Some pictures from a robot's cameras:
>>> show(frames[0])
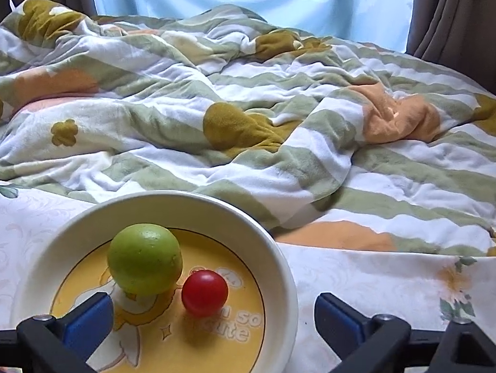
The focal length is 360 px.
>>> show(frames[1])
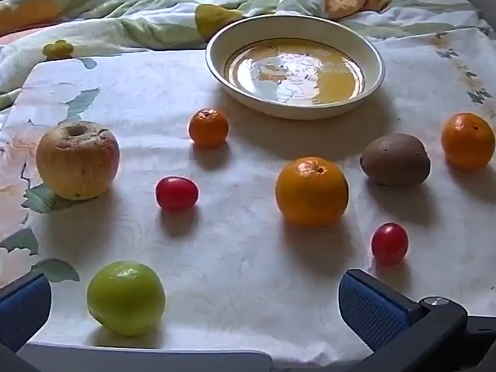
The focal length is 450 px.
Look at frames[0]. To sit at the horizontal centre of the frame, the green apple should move right.
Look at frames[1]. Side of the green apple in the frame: left.
